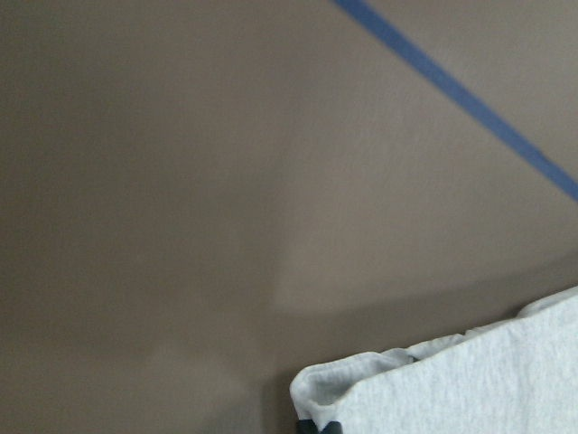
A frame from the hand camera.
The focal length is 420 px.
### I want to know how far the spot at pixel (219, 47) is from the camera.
roughly 16.4 centimeters

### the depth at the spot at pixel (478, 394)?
roughly 20.7 centimeters

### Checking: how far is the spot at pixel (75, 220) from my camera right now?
roughly 15.1 centimeters

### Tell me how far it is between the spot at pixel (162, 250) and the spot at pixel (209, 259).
roughly 1.8 centimeters

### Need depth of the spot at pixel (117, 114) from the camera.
roughly 15.3 centimeters

